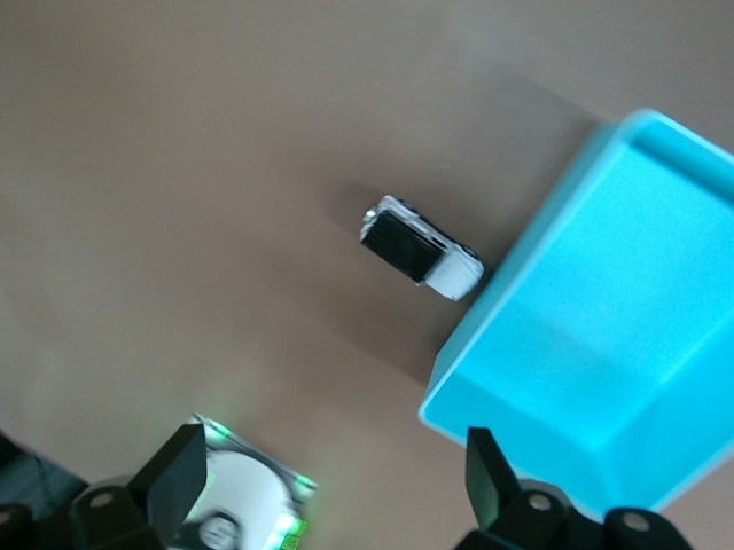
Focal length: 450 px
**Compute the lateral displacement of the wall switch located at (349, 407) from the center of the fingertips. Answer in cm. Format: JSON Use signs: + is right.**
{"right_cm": null}

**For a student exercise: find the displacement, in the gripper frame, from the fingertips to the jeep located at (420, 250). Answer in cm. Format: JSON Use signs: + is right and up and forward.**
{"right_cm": 5.9, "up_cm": 5.5, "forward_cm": 25.3}

